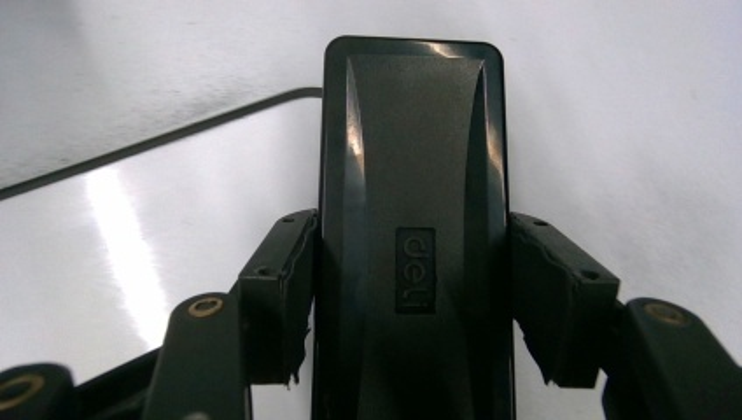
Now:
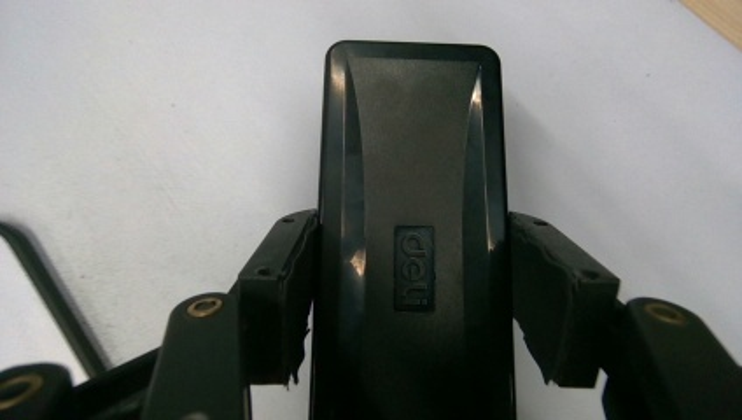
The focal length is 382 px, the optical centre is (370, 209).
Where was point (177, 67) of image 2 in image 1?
[514, 0]
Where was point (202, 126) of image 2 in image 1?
[531, 68]
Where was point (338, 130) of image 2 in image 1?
moved
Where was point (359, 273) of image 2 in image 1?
moved
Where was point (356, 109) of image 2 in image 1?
moved
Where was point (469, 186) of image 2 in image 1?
moved
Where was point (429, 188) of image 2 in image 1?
moved
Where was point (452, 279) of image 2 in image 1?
moved
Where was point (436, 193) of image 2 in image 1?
moved
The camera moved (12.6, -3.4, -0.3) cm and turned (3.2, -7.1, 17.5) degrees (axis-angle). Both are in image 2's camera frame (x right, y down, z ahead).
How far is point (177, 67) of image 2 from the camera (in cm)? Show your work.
Match in image 1: (514, 0)
Lens distortion: small
Without the rotation = (514, 0) rotated by (-3.2, 7.1, -17.5) degrees = (495, -23)
Parallax in x = 495 - 177 = 318 px
Pixels from centre = 495 - 370 = 125 px
Depth = (focal length * move right - pixels from centre * move ahead) / parallax = (382 * 12.6 - 125 * (-0.3)) / 318 = (4813.2 - (-37.5)) / 318 = 4850.7 / 318 = 15.3 cm
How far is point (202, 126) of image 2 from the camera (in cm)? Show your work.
Match in image 1: (531, 68)
Lens distortion: small
Without the rotation = (531, 68) rotated by (-3.2, 7.1, -17.5) degrees = (535, 35)
Parallax in x = 535 - 202 = 333 px
Pixels from centre = 535 - 370 = 165 px
Depth = (focal length * move right - pixels from centre * move ahead) / parallax = (382 * 12.6 - 165 * (-0.3)) / 333 = (4813.2 - (-49.5)) / 333 = 4862.7 / 333 = 14.6 cm
